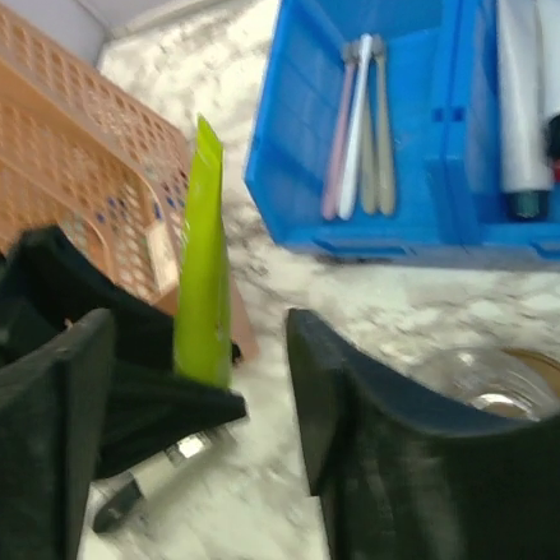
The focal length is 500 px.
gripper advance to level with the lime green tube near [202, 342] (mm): 31
